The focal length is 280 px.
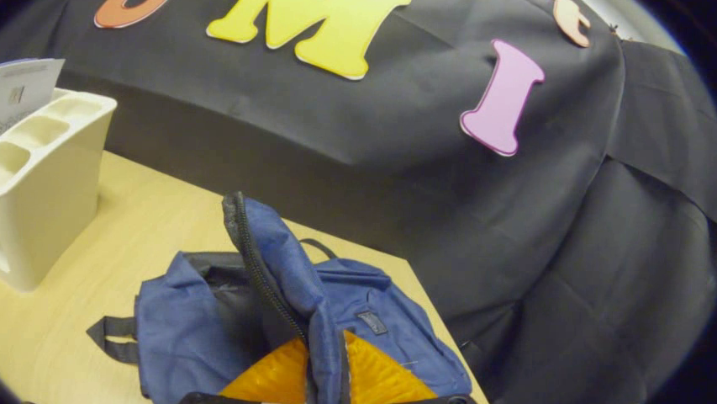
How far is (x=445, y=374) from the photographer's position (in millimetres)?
268

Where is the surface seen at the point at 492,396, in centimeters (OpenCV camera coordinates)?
(43.7, 63.2, 55.7)

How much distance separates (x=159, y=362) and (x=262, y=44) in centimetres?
60.8

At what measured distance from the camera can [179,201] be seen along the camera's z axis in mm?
451

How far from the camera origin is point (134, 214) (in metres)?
0.340

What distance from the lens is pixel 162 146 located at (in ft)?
1.590

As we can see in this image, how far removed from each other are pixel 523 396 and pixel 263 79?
1.070 metres

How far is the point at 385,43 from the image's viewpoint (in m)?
0.484

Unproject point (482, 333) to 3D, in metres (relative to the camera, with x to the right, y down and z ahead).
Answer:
(0.410, 0.448, 0.719)

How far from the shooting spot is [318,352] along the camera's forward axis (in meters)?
0.101

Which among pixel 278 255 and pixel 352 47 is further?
pixel 352 47

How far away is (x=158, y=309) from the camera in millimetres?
198

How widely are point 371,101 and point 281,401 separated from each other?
1.779ft

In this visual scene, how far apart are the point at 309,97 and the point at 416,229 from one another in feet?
1.328

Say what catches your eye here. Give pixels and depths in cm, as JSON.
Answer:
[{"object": "soft blue fabric schoolbag", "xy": [196, 328], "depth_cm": 20.3}]

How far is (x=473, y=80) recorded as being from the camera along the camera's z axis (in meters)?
0.511

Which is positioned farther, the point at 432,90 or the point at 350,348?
the point at 432,90

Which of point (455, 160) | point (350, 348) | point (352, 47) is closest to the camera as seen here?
point (350, 348)
